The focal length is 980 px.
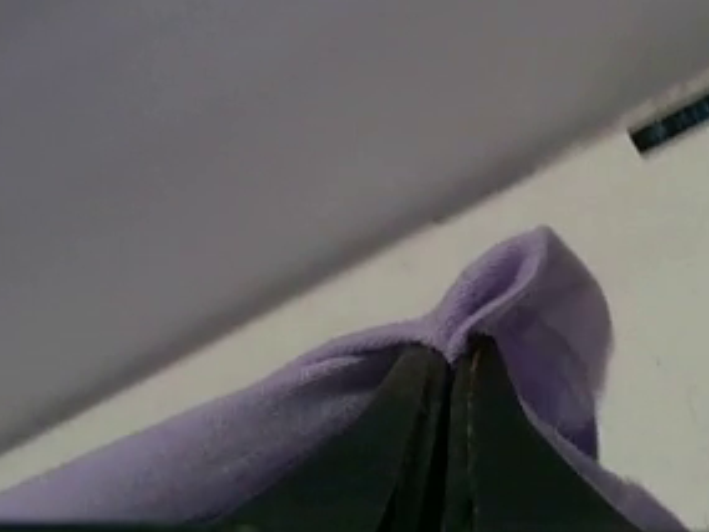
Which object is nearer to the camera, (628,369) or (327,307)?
(628,369)

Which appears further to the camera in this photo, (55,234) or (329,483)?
(55,234)

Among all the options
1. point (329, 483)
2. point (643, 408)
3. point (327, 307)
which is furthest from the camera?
point (327, 307)

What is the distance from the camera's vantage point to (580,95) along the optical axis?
766 millimetres

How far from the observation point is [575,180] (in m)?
0.766

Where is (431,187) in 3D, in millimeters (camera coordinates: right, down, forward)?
(65, -65, 804)

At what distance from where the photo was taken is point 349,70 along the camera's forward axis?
2.337ft

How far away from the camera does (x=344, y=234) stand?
82.6 cm

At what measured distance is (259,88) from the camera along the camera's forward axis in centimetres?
71.0

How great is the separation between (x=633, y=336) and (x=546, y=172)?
182mm

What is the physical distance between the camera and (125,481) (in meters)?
0.179

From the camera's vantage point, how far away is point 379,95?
0.733m

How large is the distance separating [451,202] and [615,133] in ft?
0.483

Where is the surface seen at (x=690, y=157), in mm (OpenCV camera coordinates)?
(257, -83, 720)

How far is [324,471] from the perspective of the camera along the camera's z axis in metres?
0.093

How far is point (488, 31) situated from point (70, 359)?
450 millimetres

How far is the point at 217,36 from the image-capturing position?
26.56 inches

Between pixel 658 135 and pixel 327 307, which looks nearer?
pixel 658 135

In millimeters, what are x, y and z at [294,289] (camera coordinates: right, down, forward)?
(-49, 20, 852)

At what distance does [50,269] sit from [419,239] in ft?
0.947

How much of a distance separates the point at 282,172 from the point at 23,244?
19.9cm

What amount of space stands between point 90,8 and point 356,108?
197 mm

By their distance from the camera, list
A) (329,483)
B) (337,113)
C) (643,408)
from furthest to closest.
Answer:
(337,113) → (643,408) → (329,483)
